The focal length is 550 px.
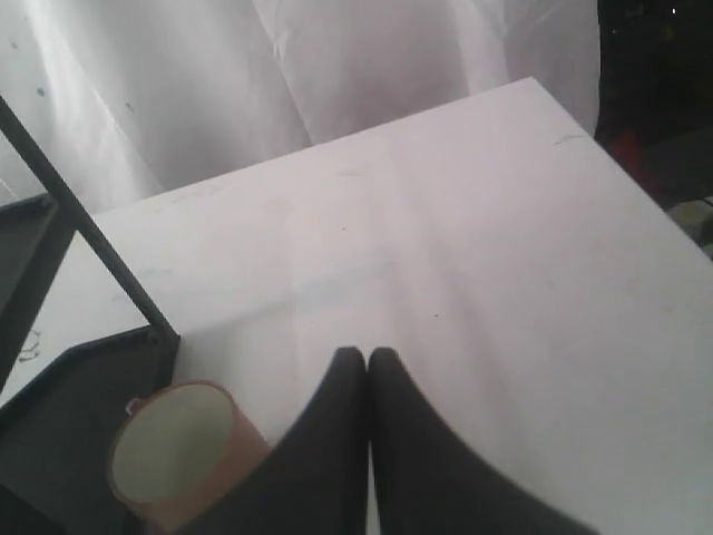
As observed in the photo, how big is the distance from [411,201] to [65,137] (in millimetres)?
506

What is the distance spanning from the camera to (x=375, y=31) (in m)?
0.70

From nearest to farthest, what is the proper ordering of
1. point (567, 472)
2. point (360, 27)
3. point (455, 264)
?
1. point (567, 472)
2. point (455, 264)
3. point (360, 27)

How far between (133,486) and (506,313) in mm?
293

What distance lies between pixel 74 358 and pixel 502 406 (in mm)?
388

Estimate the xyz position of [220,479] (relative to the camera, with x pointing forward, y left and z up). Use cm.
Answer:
(31.8, 7.8, -13.5)

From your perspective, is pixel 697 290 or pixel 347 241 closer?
pixel 697 290

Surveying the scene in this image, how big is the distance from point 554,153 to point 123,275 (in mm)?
445

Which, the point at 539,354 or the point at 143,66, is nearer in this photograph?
the point at 539,354

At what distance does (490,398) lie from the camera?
393 millimetres

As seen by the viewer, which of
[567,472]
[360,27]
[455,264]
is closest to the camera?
[567,472]

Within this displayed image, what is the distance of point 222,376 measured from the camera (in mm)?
472

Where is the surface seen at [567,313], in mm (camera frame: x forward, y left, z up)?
(432, -166, -54)

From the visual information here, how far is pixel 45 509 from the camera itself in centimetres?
40.6

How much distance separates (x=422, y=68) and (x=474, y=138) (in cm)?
14.9

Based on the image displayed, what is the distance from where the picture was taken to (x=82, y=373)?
506 millimetres

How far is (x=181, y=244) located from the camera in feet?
2.09

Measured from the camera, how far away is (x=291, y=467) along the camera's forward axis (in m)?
0.07

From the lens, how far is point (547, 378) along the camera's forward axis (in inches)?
15.52

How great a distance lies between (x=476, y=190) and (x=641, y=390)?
265 millimetres

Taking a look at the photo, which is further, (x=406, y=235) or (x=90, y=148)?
(x=90, y=148)

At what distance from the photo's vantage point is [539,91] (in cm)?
69.4

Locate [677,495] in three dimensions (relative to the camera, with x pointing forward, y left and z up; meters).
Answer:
(0.319, -0.186, -0.145)
